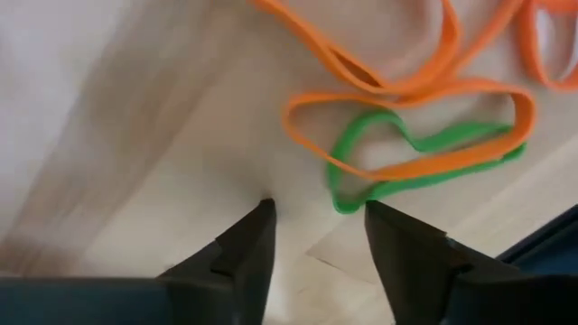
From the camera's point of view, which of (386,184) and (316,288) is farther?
(316,288)

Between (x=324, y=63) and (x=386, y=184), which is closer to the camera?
(x=324, y=63)

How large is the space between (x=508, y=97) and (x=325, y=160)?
0.06 metres

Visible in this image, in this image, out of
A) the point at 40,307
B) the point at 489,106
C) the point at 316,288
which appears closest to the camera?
the point at 40,307

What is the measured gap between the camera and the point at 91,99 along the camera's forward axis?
7.0 cm

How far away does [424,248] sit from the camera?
68 millimetres

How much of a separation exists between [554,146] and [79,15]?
0.14m

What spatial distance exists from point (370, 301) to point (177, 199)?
0.10 metres

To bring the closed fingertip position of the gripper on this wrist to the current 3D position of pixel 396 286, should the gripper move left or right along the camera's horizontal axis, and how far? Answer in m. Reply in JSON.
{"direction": "right", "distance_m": 0.019}

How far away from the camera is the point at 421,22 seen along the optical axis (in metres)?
0.07

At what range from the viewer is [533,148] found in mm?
99

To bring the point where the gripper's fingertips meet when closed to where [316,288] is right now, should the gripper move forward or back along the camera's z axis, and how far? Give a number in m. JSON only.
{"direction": "forward", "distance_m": 0.018}

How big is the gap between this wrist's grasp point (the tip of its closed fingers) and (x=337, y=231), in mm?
9

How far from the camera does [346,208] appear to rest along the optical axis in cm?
10.0

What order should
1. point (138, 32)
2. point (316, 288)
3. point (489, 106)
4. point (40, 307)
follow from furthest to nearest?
point (316, 288)
point (489, 106)
point (138, 32)
point (40, 307)

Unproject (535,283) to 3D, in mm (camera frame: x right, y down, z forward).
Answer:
(34, 16, 40)

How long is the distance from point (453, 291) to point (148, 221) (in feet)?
0.28

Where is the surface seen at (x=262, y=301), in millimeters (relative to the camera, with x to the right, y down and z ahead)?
(-9, 41, 88)

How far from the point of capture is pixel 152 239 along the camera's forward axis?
9.9 cm

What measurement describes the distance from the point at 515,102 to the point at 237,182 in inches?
3.44

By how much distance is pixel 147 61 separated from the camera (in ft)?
0.22

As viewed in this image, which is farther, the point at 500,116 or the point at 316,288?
the point at 316,288

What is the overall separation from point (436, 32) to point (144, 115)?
0.08 meters

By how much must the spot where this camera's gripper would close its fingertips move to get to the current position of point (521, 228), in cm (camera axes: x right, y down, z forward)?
(8.9, 0.8, 1.5)

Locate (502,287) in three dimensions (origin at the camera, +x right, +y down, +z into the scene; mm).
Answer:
(33, 19, 45)

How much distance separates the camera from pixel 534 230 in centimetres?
12.6

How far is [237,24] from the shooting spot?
0.211 ft
